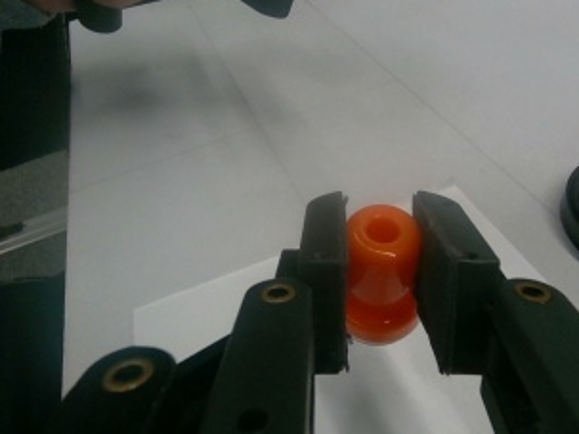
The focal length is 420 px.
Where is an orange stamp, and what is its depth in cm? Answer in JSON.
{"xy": [379, 270], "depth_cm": 8.6}
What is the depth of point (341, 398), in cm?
13.3
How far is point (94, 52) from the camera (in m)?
0.327
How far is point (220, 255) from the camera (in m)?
0.179
